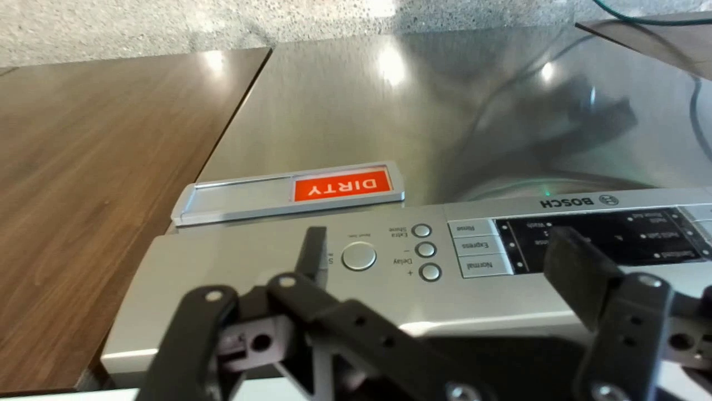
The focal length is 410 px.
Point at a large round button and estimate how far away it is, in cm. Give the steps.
Pixel: (359, 257)
Edges: (341, 256), (376, 256)
Size in pixels = 376 - 341 = 35 px
Actual size ~ 2.1 cm
Distance from the camera = focal length * actual size / size in pixels = 410 * 2.1 / 35 = 24.6 cm
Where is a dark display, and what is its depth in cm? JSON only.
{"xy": [639, 236], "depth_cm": 24.7}
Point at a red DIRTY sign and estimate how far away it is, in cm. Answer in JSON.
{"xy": [342, 185], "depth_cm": 32.5}
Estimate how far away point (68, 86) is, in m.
0.669
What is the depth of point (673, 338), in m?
0.113
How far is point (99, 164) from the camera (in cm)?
43.1
